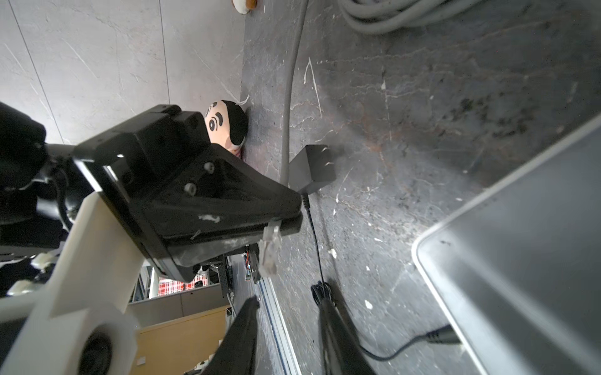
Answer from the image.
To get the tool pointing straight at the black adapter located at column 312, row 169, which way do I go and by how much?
0.9 in to the right and 0.7 in up
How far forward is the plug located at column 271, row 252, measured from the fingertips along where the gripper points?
about 1.0 in
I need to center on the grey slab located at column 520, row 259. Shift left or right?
right
